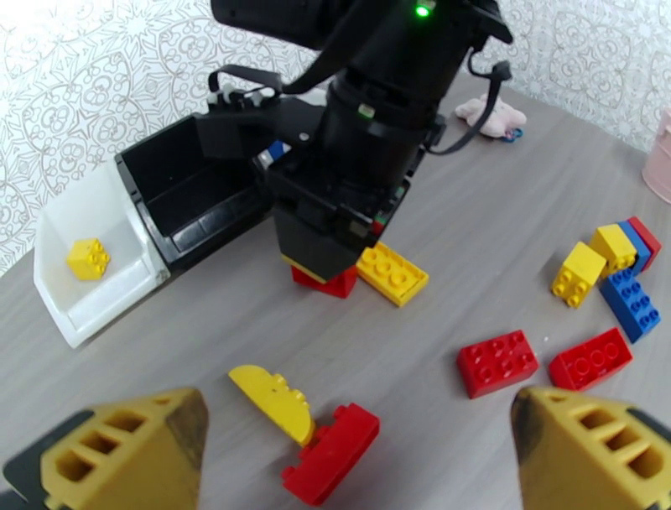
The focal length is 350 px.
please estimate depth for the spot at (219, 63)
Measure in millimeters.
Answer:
477 mm, roughly.
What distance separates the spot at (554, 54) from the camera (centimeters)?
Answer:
It's about 51.3 cm away.
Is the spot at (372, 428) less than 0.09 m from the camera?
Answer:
No
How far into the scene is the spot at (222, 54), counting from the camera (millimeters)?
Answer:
The depth is 473 mm.
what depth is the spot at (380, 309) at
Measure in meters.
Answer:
Looks like 0.259 m.
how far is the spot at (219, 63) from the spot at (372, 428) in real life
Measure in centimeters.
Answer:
roughly 54.6 cm
